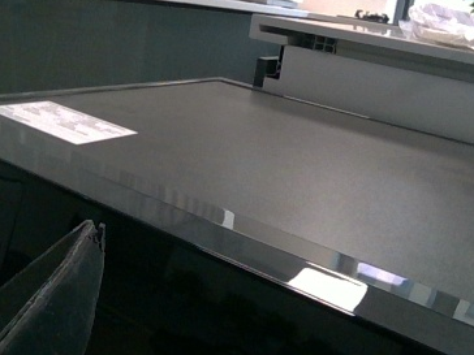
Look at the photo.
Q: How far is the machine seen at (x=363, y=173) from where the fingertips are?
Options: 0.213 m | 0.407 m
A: 0.407 m
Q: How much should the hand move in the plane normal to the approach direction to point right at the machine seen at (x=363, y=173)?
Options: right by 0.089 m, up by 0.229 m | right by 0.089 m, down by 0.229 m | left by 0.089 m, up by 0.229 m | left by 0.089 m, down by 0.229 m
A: right by 0.089 m, down by 0.229 m
